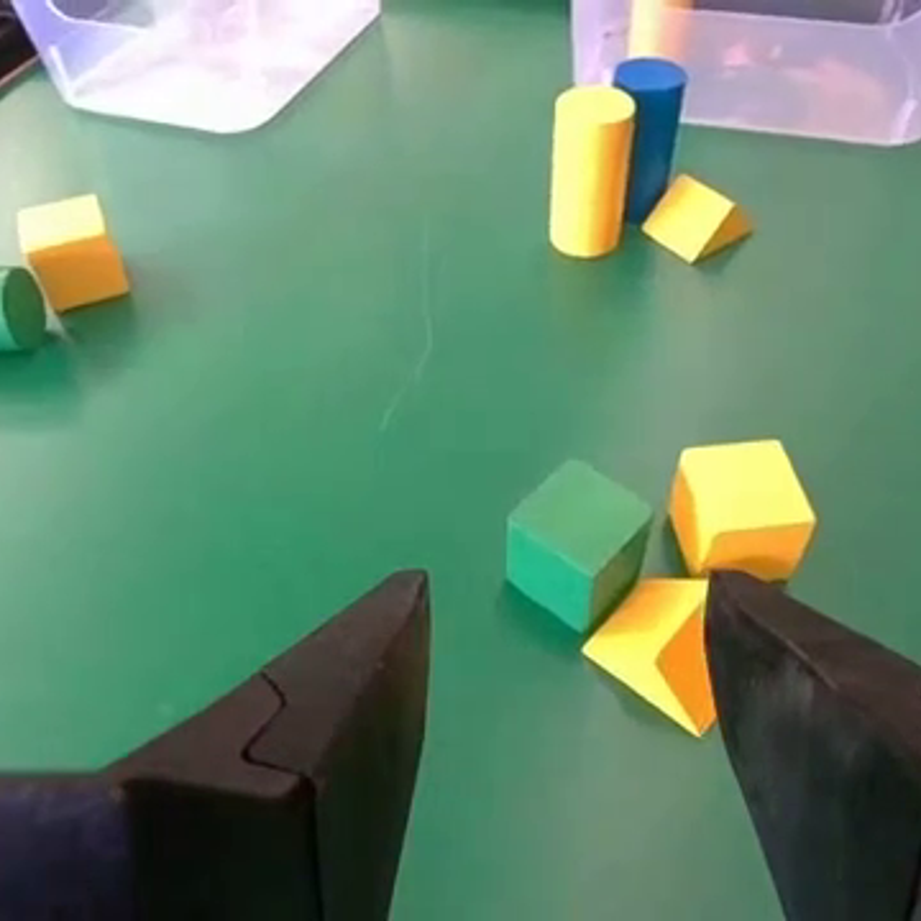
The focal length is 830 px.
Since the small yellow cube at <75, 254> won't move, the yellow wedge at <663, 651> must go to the left in the image to meet it.
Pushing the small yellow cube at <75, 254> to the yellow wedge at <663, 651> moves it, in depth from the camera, closer
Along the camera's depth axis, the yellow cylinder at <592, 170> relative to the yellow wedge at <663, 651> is farther.
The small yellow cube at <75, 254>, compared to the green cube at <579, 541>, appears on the left side in the image.
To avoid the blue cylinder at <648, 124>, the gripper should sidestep left.
